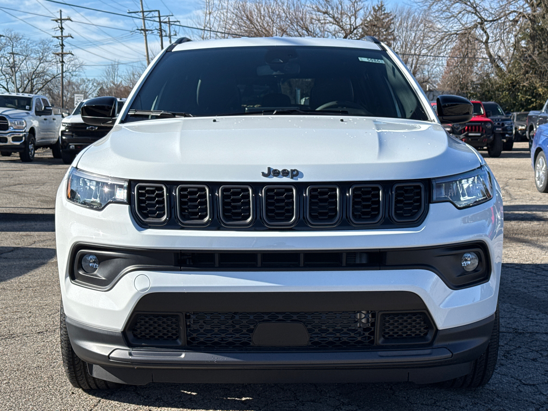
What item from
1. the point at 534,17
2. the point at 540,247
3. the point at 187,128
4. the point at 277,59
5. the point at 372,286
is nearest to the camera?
the point at 372,286

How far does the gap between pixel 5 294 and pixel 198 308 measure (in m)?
2.90

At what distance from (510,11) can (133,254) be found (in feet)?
116

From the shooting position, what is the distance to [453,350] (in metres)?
2.29

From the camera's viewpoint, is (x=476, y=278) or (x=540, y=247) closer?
(x=476, y=278)

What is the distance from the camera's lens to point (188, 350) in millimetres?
2242

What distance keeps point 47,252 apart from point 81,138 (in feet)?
37.2

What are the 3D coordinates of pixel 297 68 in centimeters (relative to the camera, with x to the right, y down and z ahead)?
(15, -88, 381)

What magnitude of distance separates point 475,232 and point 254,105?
1678mm

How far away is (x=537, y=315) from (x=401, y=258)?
2242mm

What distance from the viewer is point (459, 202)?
7.64ft

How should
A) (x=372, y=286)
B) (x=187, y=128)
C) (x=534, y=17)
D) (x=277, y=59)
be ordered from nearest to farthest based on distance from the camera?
(x=372, y=286), (x=187, y=128), (x=277, y=59), (x=534, y=17)

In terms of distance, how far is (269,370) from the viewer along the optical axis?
7.30 feet

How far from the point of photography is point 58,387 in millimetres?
2875

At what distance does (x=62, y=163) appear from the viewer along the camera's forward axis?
18594 millimetres

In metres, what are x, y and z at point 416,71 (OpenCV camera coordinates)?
(13.20, -12.38, 54.62)

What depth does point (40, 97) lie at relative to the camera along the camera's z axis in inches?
773

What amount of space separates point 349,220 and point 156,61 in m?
2.21

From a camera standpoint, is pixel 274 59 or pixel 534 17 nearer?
pixel 274 59

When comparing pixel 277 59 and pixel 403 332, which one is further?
pixel 277 59

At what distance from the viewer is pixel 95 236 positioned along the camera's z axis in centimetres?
227

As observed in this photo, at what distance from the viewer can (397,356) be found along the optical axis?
224 cm

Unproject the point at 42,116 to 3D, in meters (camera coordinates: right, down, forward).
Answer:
(-7.57, -2.92, 19.34)
